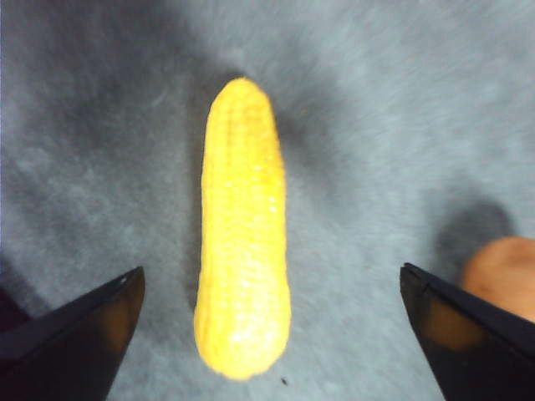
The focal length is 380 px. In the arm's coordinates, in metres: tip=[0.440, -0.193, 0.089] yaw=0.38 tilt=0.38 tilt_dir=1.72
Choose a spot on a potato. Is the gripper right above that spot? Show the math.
Potato: pixel (505, 271)
Where the gripper would land: (266, 261)
Gap right in the picture ≈ 0.112 m
Gap up in the picture ≈ -0.007 m
Picture right, in the arm's axes = (cos(yaw), sin(yaw)) = (cos(0.38), sin(0.38)) = (0.929, 0.371)
Picture up, in the arm's axes = (-sin(yaw), cos(yaw)) = (-0.371, 0.929)
Move = gap right × picture right + gap up × picture up = 0.112 × (0.929, 0.371) + (-0.007) × (-0.371, 0.929) = (0.107, 0.035) m
Target = tip + move = (0.440, -0.193) + (0.107, 0.035) = (0.547, -0.158) m
Length of the move = √(0.107² + 0.035²) = 0.113 m
Lined up (within 0.02 m)? 0.113 ≥ 0.02, so no
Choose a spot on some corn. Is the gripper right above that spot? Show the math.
Corn: pixel (242, 230)
Where the gripper would land: (266, 261)
Gap right in the picture ≈ -0.010 m
Gap up in the picture ≈ 0.014 m
Picture right, in the arm's axes = (cos(yaw), sin(yaw)) = (cos(0.38), sin(0.38)) = (0.929, 0.371)
Picture up, in the arm's axes = (-sin(yaw), cos(yaw)) = (-0.371, 0.929)
Move = gap right × picture right + gap up × picture up = -0.010 × (0.929, 0.371) + 0.014 × (-0.371, 0.929) = (-0.014, 0.009) m
Target = tip + move = (0.440, -0.193) + (-0.014, 0.009) = (0.426, -0.184) m
Length of the move = √((-0.014)² + 0.009²) = 0.017 m
Lined up (within 0.02 m)? 0.017 < 0.02, so yes
